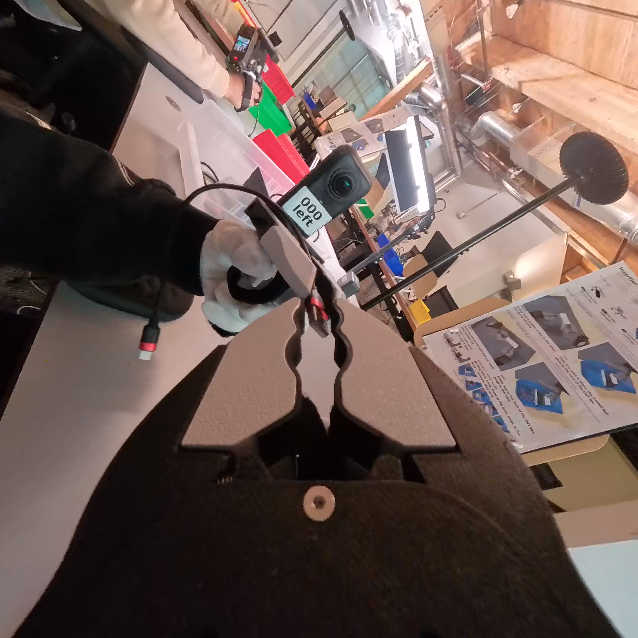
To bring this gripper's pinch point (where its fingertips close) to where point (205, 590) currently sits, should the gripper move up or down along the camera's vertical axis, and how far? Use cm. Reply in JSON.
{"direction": "down", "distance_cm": 4.9}

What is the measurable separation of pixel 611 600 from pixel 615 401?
4502 mm

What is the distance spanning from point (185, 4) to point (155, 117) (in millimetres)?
1231

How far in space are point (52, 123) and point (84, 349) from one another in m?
0.988

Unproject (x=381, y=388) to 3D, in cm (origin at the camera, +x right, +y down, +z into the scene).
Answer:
(1.9, 2.0, 7.9)

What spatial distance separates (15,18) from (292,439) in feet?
3.831

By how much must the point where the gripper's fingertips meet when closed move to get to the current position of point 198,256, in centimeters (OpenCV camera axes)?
(-10.1, -4.4, 7.9)

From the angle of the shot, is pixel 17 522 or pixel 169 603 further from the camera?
pixel 17 522

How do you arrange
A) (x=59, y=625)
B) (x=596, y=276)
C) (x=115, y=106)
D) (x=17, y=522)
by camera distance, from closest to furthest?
1. (x=59, y=625)
2. (x=17, y=522)
3. (x=596, y=276)
4. (x=115, y=106)

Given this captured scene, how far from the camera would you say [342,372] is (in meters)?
0.085

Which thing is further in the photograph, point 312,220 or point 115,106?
point 115,106

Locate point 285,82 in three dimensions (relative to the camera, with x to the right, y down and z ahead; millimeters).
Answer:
(-204, -1444, 1633)

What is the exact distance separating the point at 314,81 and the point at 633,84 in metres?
4.445

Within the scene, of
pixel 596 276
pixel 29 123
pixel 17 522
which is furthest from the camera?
pixel 596 276

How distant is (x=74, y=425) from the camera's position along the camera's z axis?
191 millimetres

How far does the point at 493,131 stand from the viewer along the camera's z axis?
3730 mm

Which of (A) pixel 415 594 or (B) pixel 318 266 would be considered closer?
(A) pixel 415 594

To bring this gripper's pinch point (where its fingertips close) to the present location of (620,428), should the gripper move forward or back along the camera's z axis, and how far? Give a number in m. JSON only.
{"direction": "forward", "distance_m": 0.309}

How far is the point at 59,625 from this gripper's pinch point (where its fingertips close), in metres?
0.124

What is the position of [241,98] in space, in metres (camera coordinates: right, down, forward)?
(-0.228, -0.651, 0.790)

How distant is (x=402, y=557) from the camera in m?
0.043

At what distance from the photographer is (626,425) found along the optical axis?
452mm

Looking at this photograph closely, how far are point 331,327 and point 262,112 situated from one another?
1411 millimetres

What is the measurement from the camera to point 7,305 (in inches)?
30.24

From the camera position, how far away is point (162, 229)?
0.217 metres

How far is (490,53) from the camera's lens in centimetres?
379.8

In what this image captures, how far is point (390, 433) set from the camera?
6.7 centimetres
